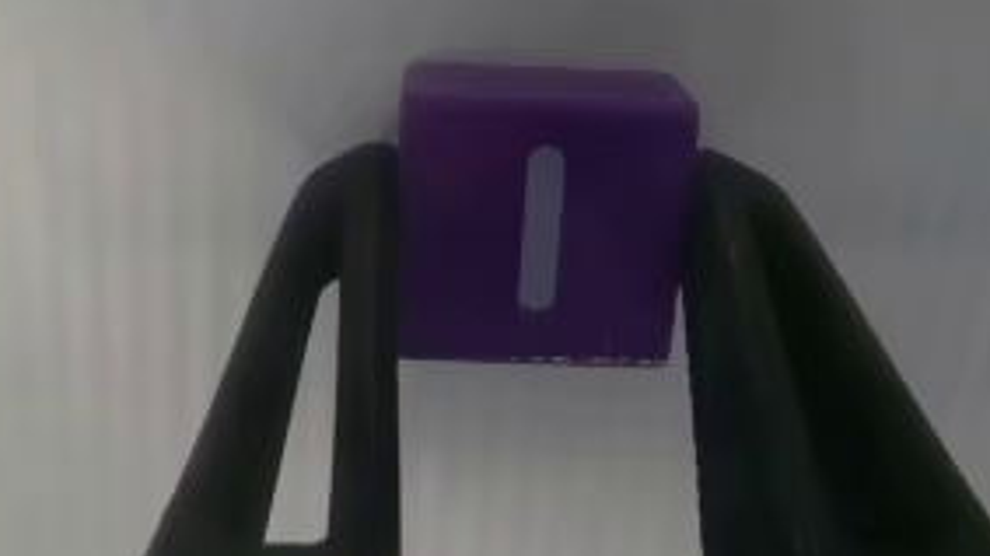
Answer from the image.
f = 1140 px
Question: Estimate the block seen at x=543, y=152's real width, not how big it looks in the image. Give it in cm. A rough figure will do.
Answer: Maybe 3 cm.

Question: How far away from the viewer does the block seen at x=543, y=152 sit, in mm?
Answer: 115 mm.

